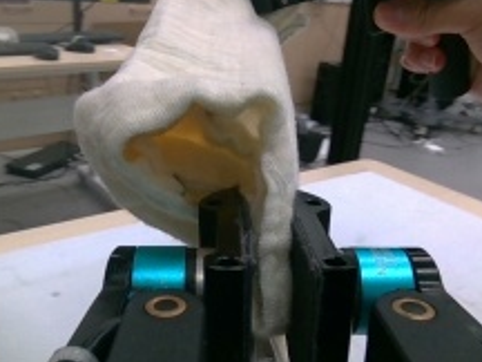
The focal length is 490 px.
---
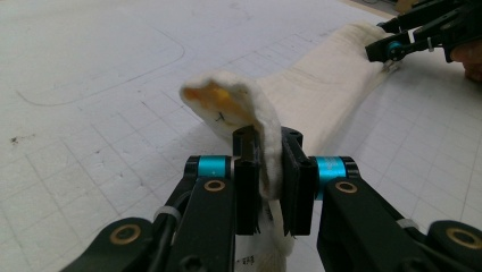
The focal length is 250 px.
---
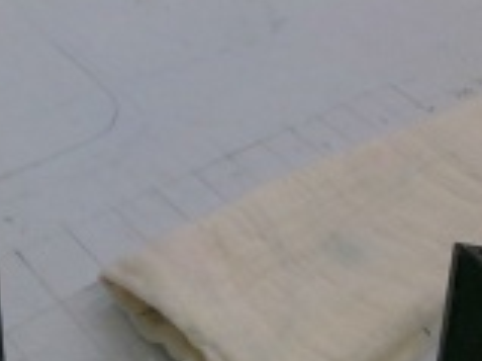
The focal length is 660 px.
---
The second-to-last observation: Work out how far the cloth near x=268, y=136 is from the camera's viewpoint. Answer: 9.3 cm
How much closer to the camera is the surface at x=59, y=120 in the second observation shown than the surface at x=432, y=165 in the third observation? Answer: 9.5 cm
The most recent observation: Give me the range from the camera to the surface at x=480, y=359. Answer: 9.5 cm
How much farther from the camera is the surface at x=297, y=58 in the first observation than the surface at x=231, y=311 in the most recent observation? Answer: 328.7 cm
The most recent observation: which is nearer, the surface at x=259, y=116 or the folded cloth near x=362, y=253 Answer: the folded cloth near x=362, y=253
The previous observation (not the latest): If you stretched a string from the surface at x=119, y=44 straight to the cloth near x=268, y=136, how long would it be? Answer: 22.6 cm
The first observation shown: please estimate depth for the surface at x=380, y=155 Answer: 299.9 cm
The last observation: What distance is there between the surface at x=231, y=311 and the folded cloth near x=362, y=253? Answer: 6.0 cm
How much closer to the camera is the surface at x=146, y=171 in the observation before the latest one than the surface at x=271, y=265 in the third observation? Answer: 5.6 cm
